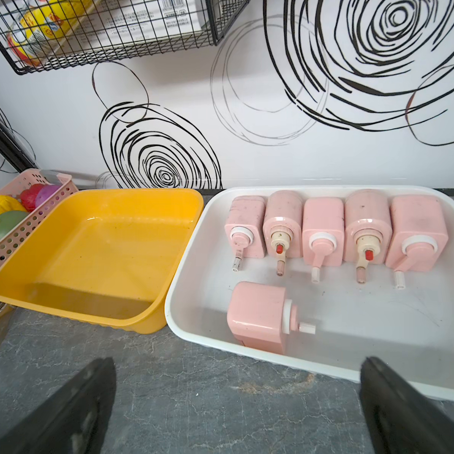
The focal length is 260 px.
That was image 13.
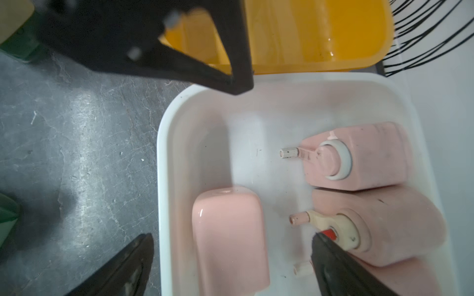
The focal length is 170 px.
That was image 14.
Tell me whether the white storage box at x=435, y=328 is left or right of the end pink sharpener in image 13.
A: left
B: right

B

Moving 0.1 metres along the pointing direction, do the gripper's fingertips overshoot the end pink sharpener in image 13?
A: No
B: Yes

A

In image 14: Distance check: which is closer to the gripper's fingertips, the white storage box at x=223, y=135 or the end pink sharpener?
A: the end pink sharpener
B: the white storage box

A

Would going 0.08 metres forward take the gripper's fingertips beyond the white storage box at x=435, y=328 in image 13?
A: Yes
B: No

B

